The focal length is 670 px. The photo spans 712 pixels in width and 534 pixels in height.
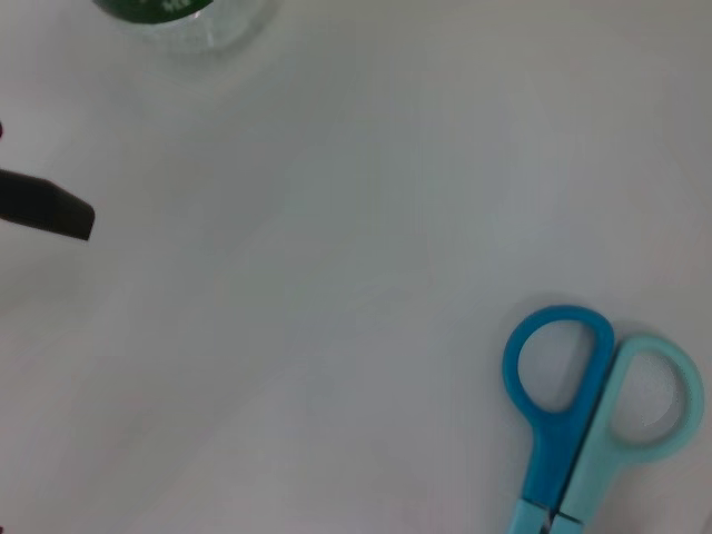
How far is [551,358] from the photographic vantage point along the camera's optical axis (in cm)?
19.2

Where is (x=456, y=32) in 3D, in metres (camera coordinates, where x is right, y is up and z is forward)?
(0.029, 0.072, 0.208)

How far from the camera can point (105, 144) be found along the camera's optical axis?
226 millimetres

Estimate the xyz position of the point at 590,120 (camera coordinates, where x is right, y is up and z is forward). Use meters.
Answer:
(0.066, 0.043, 0.198)

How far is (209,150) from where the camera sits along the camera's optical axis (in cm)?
21.9

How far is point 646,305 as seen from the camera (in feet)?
0.620

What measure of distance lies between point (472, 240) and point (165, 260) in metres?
0.098

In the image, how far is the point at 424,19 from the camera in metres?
0.211

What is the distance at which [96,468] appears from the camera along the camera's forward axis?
8.39 inches

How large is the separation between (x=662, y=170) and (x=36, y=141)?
20.0cm

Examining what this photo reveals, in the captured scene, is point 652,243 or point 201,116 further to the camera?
point 201,116

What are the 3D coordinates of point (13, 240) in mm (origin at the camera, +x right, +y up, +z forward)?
(-117, 9, 228)

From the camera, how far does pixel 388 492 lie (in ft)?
0.642

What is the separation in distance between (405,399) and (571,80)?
0.348ft

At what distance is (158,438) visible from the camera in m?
0.210

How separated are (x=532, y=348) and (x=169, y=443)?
114mm

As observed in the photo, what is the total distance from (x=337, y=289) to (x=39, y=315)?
100 mm

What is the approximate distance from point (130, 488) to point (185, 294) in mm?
62

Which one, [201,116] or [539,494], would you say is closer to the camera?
[539,494]

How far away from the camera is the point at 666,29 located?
7.75 inches
